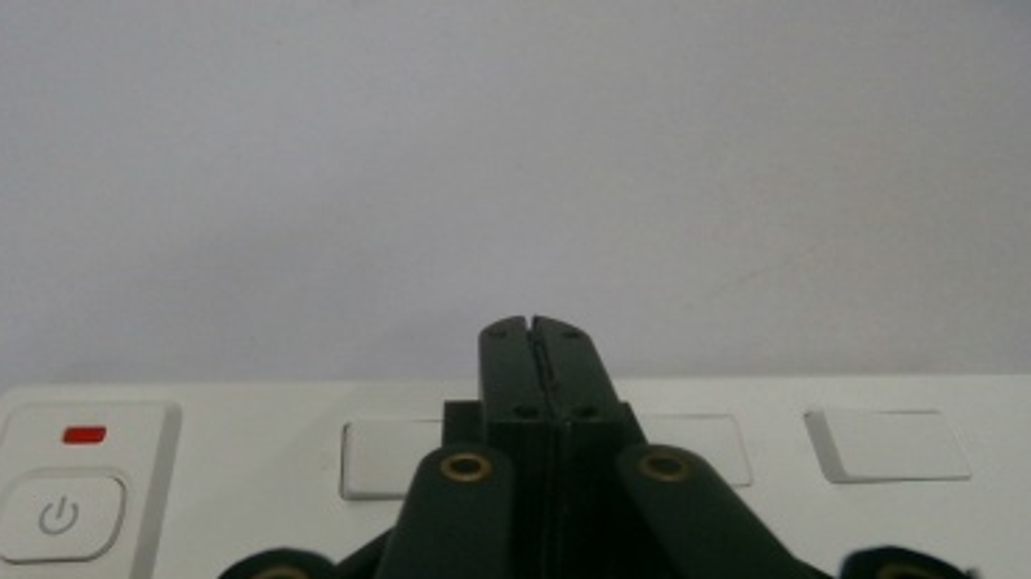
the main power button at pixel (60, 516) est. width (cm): 1.8
